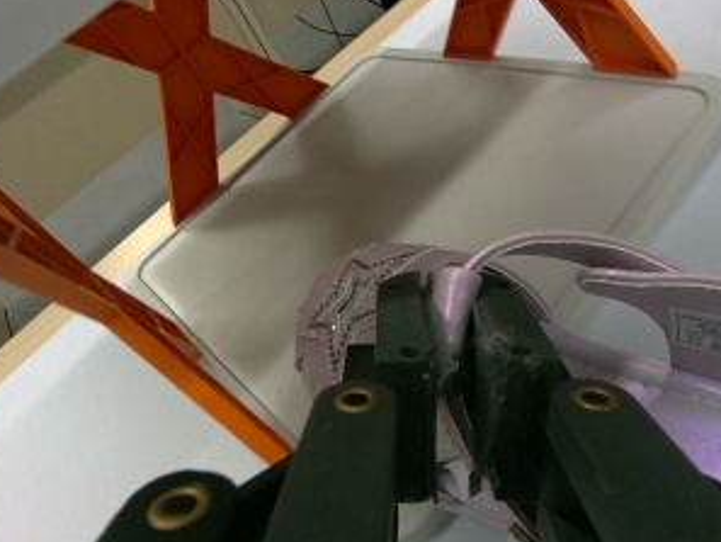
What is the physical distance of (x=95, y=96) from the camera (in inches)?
58.34

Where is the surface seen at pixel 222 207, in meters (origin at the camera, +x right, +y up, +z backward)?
(-0.087, 0.040, -0.345)

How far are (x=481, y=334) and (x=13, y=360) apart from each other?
37.3 cm

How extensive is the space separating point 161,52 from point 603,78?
0.243 meters

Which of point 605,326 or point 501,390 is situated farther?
point 605,326

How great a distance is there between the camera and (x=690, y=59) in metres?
0.251

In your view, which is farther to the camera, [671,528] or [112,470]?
[112,470]

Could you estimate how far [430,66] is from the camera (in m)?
0.342

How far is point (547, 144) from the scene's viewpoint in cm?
24.8

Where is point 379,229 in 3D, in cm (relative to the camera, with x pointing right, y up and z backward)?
(1.0, 2.0, -26.3)

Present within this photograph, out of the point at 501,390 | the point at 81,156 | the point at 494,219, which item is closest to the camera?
the point at 501,390

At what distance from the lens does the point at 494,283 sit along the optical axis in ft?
0.380

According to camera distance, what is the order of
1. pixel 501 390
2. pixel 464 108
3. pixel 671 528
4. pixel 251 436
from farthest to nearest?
pixel 464 108 > pixel 251 436 > pixel 501 390 > pixel 671 528

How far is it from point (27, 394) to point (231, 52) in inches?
9.40

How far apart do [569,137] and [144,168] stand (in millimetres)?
1567

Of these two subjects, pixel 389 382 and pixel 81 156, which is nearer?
pixel 389 382

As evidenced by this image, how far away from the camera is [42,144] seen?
56.82 inches

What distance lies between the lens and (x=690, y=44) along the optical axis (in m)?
0.257

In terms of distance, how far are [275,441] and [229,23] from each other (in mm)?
1784

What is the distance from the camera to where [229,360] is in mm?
250

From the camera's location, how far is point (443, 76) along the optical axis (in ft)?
1.076

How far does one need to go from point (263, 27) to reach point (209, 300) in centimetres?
171.9

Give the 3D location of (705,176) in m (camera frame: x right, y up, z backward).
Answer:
(0.142, 0.039, -0.206)
